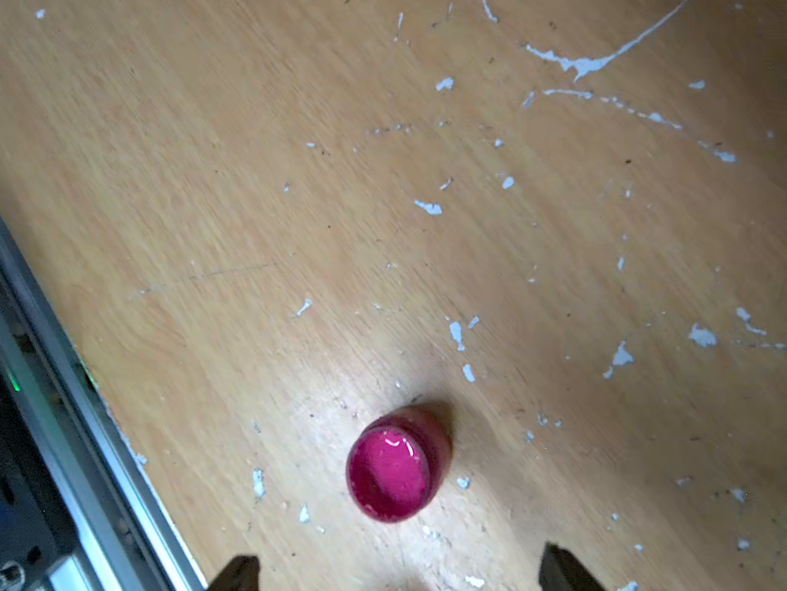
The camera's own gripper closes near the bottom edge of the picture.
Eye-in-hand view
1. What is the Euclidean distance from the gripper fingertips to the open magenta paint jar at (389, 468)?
Approx. 48 millimetres
